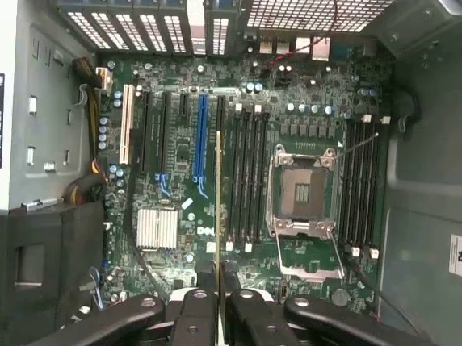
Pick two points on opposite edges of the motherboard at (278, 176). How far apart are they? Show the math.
Physical size ≈ 30.6 cm
Endpoints: (108, 171), (383, 180)
Apparent size = √((383 - 108)² + (180 - 171)²) = 275 px
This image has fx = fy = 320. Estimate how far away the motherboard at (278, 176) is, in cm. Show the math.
Distance = focal length · physical size / apparent size = 320 · 30.6 / 275 = 35.6 cm
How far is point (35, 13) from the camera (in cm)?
23.4
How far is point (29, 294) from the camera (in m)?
0.23
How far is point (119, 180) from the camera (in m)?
0.36
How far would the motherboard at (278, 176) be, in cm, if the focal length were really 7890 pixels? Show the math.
Distance = focal length · physical size / apparent size = 7890 · 30.6 / 275 = 877.9 cm
